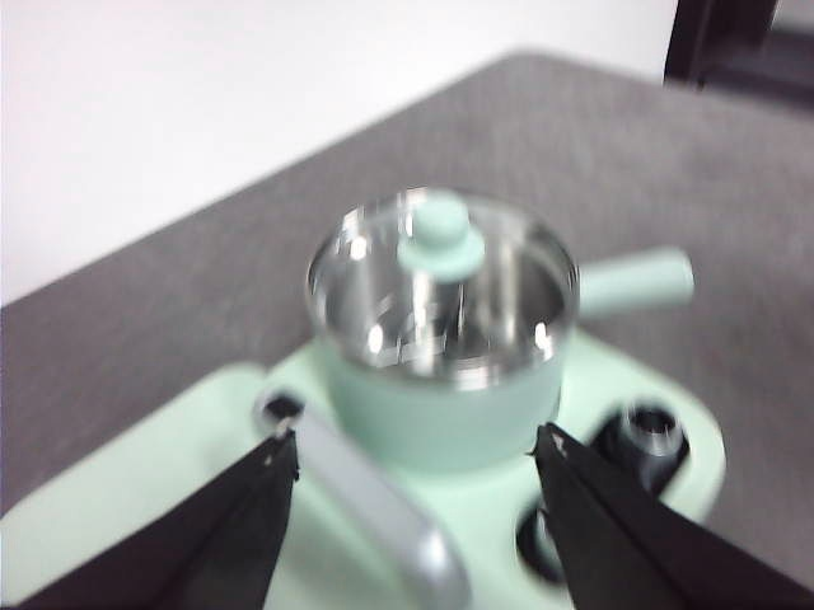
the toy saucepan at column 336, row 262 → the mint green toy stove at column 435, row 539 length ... 180 millimetres.
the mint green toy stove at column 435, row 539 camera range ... 239 millimetres.
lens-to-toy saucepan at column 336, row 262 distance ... 356 millimetres.
